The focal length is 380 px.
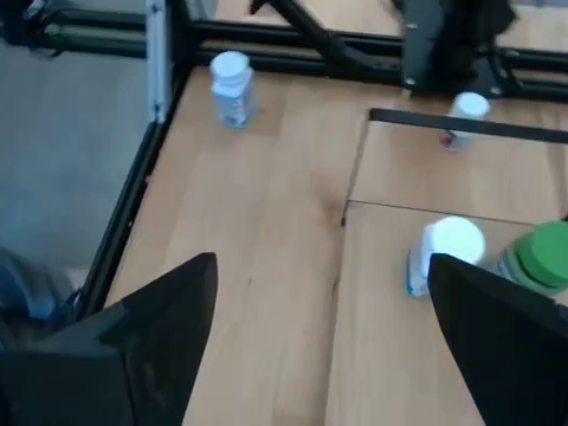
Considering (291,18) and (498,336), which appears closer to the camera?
(498,336)

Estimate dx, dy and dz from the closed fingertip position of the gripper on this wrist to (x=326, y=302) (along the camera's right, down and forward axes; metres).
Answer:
(0.032, 0.073, 0.284)

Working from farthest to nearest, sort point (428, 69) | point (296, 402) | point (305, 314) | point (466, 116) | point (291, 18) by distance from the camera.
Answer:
point (428, 69), point (291, 18), point (466, 116), point (305, 314), point (296, 402)

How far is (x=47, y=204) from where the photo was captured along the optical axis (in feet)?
4.646

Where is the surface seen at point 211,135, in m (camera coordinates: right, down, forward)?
(-0.094, -0.100, 0.495)

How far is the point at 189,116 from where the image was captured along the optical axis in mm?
510

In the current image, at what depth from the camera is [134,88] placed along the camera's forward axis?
1659 mm

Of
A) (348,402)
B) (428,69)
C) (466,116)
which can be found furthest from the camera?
(428,69)

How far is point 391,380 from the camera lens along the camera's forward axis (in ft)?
1.046

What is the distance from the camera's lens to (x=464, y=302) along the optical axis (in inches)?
3.49

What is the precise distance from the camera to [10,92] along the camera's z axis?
1.669m

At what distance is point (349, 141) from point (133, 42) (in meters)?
0.341

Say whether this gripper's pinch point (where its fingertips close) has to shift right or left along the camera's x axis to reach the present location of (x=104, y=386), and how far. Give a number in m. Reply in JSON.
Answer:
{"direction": "left", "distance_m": 0.036}

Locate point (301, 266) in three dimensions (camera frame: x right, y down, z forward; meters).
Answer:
(0.019, 0.058, 0.411)

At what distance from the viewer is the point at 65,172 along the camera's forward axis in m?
1.479

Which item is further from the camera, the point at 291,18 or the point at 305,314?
the point at 291,18

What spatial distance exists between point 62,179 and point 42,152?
0.567ft

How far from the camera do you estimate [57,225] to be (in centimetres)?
137.8

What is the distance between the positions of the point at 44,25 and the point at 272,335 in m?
0.536

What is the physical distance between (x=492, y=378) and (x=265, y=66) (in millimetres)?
517

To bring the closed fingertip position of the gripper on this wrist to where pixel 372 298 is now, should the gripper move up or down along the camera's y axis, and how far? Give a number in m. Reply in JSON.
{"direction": "down", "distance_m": 0.060}

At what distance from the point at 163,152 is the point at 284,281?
0.229m

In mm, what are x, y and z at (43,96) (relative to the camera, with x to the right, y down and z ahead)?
(-1046, -507, 1655)

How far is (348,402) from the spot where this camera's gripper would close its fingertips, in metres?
0.249

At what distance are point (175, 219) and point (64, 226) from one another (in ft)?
3.762

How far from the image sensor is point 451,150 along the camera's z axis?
1.546 ft

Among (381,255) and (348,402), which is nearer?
(348,402)
